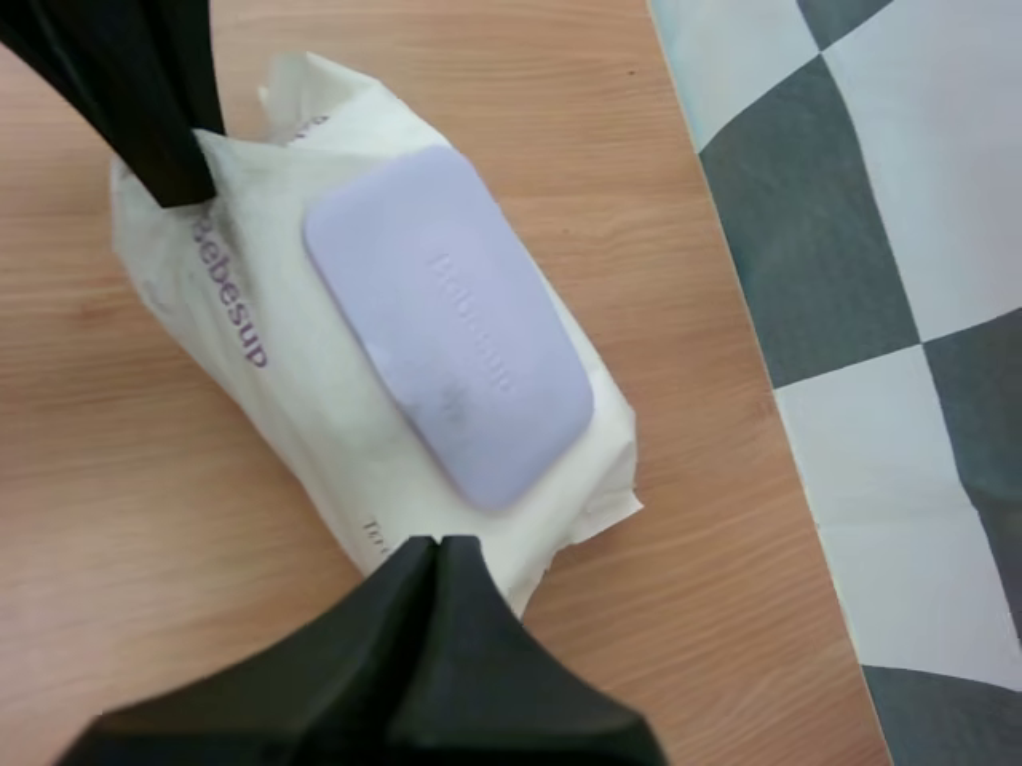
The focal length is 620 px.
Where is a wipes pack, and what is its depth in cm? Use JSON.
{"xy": [356, 291], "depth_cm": 19.3}
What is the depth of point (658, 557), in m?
0.30
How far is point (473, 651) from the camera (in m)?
0.07
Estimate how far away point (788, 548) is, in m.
0.33
